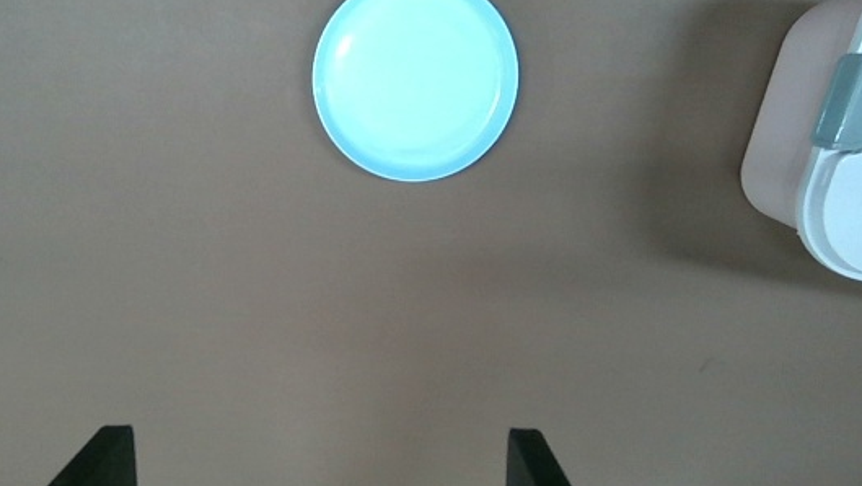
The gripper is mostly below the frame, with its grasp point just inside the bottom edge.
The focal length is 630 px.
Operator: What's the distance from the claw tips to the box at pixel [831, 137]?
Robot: 17.7 in
